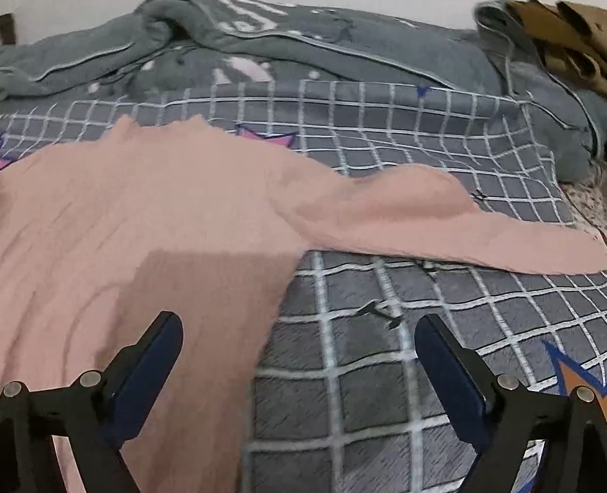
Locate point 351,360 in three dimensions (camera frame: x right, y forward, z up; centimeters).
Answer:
(2.5, 15.7, -6.1)

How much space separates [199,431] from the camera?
0.397 ft

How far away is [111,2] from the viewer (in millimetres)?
573

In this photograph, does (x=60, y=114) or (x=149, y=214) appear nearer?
(x=149, y=214)

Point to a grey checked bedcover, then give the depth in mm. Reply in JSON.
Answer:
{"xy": [369, 341], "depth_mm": 165}

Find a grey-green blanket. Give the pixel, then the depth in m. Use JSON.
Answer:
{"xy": [293, 38], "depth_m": 0.405}

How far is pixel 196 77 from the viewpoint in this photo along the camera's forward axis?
39.8cm

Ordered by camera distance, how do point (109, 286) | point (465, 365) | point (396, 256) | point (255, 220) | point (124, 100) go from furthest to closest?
point (124, 100) → point (255, 220) → point (396, 256) → point (109, 286) → point (465, 365)

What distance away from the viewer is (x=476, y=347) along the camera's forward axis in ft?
0.53

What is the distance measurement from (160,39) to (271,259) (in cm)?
44.9

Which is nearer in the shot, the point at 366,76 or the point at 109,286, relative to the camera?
the point at 109,286

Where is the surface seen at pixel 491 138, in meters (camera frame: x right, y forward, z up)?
(0.303, 0.409, 0.169)

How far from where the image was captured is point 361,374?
5.93 inches

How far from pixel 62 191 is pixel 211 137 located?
184 mm

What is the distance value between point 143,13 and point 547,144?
0.71 metres

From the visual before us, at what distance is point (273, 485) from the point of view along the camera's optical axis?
0.364 feet

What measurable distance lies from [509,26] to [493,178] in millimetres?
336

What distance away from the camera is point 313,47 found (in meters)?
0.40

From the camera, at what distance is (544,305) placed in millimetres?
188
